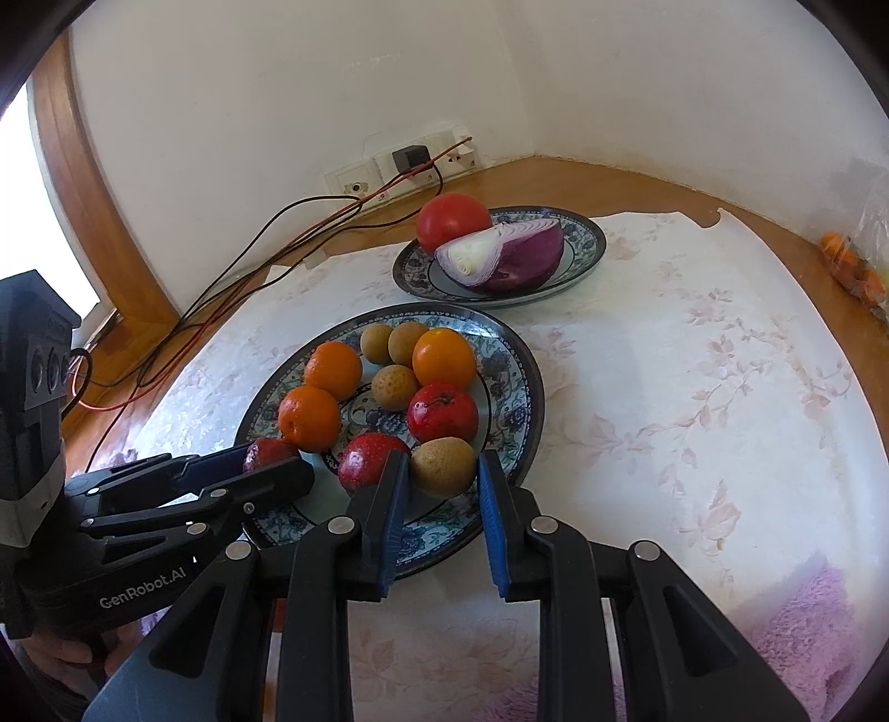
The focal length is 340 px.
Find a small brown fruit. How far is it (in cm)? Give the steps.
Position in the image: (443, 465)
Edge pixels: (443, 438), (443, 498)
Span in the image = 498 - 438 = 60 px
True span ~ 2.1 cm
Depth = focal length * true span / span in the image = 340 * 2.1 / 60 = 11.9 cm
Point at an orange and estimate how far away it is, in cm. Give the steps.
Position in the image: (443, 354)
Edge pixels: (413, 355), (475, 360)
Span in the image = sqrt((475 - 413)**2 + (360 - 355)**2) = 62 px
True span ~ 3.0 cm
Depth = focal length * true span / span in the image = 340 * 3.0 / 62 = 16.5 cm
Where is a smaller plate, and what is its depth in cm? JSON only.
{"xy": [418, 274], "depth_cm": 27.8}
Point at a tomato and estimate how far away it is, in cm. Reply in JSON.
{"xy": [449, 216], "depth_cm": 25.6}
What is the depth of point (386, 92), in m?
0.417
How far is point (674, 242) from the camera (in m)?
0.227
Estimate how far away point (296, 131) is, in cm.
39.8
